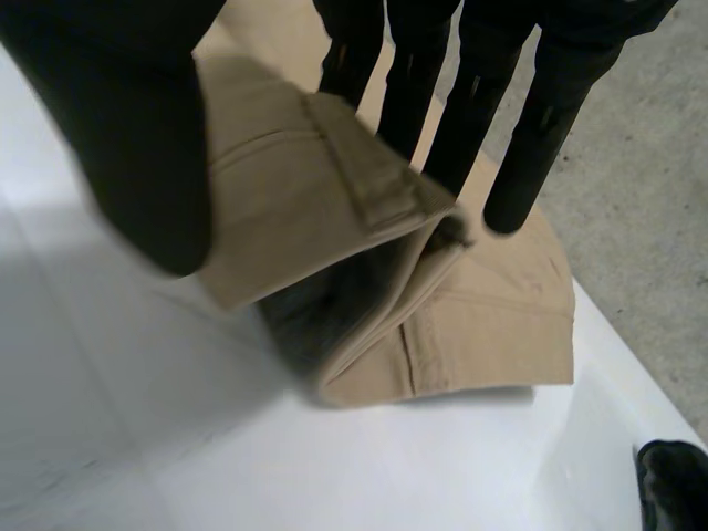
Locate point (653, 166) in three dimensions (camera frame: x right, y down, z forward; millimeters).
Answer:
(340, -107, 485)

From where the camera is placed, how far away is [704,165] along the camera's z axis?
46.1 centimetres

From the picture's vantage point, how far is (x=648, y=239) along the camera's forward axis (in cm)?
50.0

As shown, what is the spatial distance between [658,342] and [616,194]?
0.184m

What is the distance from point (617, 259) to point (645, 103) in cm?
17.8

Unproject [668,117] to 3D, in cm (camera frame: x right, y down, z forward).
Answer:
(34.7, -15.7, 46.9)

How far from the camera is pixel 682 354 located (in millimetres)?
505

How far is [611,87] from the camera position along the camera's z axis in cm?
49.1

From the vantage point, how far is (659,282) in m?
0.503

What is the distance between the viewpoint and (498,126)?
561 mm

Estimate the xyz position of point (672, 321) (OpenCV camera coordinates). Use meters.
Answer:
(0.376, 0.069, 0.504)

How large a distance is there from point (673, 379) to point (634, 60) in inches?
14.66

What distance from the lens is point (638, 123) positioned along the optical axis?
0.484 metres

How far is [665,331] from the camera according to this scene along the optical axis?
50.9cm

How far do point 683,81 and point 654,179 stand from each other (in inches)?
4.07

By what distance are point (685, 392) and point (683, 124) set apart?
1.011ft

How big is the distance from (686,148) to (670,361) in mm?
245

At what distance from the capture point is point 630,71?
1.571ft
